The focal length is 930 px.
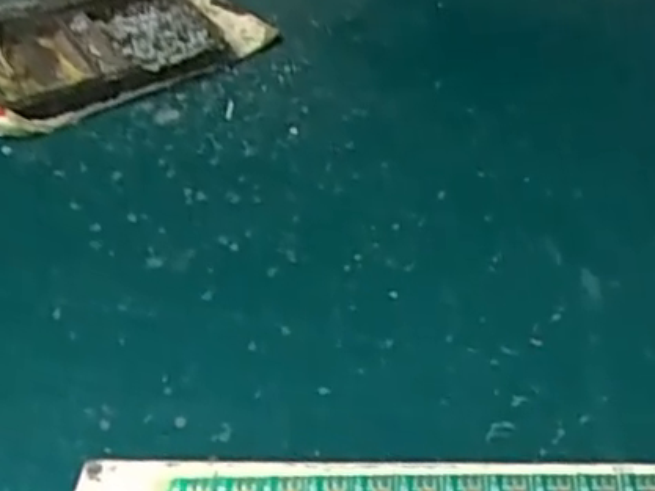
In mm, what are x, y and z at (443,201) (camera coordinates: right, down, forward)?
(49, -19, 389)

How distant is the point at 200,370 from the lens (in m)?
0.318

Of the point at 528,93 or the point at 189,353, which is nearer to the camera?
the point at 189,353

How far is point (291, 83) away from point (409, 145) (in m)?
0.076

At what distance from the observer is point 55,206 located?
0.392 metres

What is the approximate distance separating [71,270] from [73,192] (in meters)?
0.049

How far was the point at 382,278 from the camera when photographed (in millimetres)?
354

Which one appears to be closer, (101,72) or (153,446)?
(153,446)

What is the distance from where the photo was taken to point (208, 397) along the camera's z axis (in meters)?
0.311

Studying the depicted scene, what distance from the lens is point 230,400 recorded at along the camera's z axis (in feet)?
1.019

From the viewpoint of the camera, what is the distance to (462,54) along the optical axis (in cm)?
48.2

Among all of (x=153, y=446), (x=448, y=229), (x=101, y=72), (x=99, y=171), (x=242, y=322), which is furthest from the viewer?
(x=101, y=72)

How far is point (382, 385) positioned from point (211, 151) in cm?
15.6

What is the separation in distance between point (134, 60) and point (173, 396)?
0.207 metres

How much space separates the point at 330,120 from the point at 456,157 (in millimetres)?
65

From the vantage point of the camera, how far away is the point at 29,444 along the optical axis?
302mm

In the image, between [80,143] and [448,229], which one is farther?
[80,143]

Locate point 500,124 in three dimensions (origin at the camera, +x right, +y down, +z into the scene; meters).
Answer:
(0.081, -0.057, 0.435)

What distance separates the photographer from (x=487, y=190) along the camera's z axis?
0.391 metres

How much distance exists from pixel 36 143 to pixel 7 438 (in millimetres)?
165

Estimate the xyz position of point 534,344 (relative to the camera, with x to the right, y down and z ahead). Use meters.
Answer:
(0.074, 0.035, 0.324)

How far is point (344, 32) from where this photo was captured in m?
0.501

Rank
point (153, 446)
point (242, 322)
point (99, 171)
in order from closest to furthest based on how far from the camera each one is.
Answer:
1. point (153, 446)
2. point (242, 322)
3. point (99, 171)
